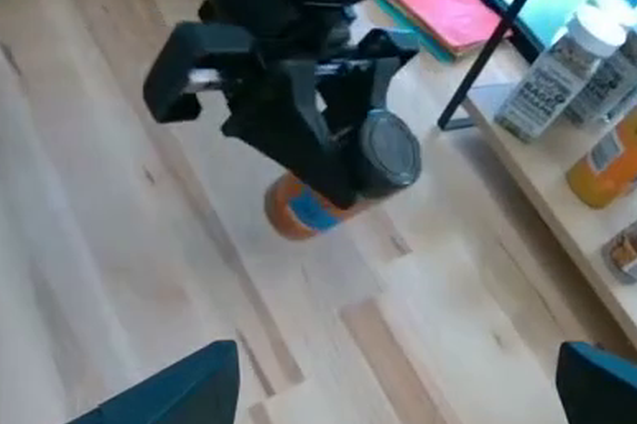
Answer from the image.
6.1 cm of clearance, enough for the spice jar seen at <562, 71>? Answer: Yes
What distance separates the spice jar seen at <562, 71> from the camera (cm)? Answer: 41.5
